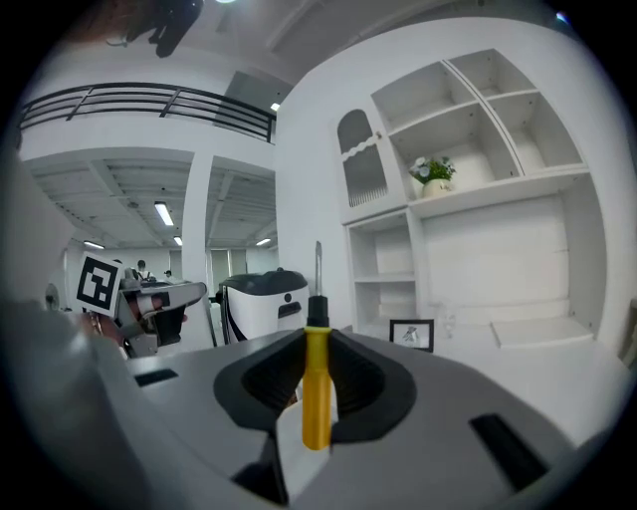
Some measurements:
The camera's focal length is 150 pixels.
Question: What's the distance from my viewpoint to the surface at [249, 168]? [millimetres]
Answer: 1616 mm.

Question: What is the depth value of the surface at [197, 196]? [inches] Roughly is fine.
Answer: 45 in.

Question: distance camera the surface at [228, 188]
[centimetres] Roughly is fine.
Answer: 207 cm.

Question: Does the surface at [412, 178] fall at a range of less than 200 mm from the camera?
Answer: No.

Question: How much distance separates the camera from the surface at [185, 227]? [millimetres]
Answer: 1055 mm.

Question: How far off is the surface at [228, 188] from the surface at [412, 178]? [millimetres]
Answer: 2512 mm.

